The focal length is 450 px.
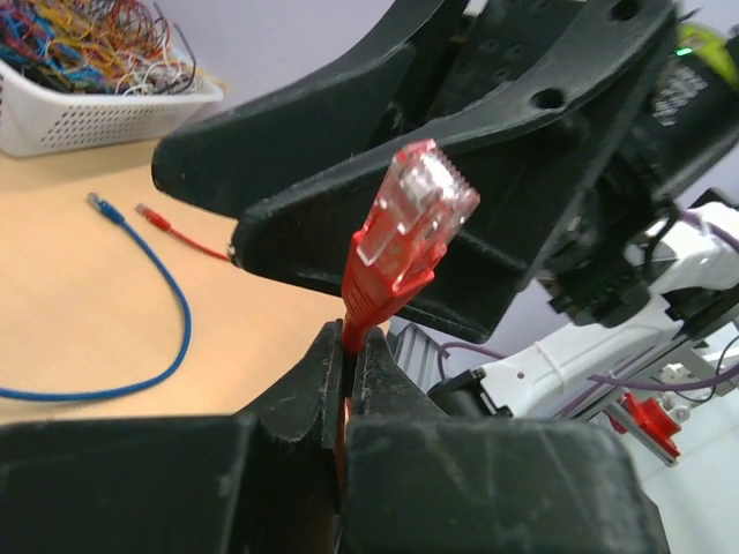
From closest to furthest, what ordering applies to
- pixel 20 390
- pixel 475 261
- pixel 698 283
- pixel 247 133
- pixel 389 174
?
pixel 389 174 → pixel 247 133 → pixel 475 261 → pixel 20 390 → pixel 698 283

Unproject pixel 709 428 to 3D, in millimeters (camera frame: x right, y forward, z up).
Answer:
(1570, 2082, -676)

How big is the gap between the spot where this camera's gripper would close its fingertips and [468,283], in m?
0.042

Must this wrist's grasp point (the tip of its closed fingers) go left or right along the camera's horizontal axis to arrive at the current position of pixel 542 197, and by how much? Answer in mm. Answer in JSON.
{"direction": "right", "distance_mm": 53}

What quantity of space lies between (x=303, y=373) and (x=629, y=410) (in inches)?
57.96

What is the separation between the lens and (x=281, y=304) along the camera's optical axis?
1.950 feet

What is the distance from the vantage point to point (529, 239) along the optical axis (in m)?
0.127

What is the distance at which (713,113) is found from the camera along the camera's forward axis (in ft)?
0.573

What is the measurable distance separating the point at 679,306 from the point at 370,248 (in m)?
0.439

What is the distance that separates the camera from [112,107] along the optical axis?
485mm

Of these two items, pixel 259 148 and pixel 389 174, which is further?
pixel 259 148

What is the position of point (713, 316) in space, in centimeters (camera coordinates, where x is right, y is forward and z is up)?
(31.5, 41.4, -3.1)

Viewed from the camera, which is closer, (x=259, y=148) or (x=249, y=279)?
(x=259, y=148)

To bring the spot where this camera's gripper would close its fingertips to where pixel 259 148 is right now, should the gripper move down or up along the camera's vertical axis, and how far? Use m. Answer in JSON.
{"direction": "up", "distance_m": 0.049}

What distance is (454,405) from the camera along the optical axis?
44.1 cm

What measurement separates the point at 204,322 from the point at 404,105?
399 millimetres

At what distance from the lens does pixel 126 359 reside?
389 mm

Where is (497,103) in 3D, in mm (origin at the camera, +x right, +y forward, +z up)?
(30, 108, 44)

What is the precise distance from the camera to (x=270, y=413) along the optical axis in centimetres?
7.8

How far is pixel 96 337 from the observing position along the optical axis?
38.4 centimetres

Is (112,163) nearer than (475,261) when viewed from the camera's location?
No

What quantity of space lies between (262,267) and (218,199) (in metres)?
0.031

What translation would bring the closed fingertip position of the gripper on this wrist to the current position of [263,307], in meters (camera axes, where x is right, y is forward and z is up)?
(-0.131, 0.417, -0.014)

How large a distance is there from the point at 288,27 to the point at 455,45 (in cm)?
60.3

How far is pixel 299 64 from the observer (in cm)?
66.8

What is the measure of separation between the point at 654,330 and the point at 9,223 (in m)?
0.608

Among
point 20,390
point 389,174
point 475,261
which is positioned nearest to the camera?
point 389,174
